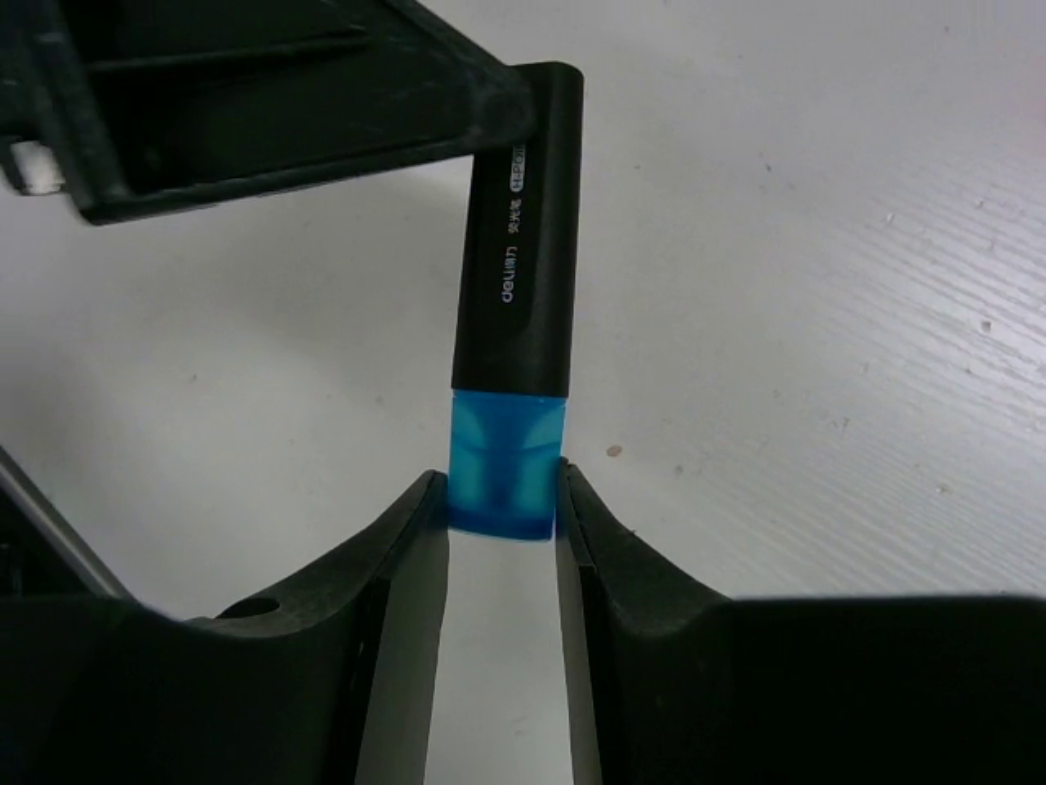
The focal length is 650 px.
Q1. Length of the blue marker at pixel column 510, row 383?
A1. about 4.0 inches

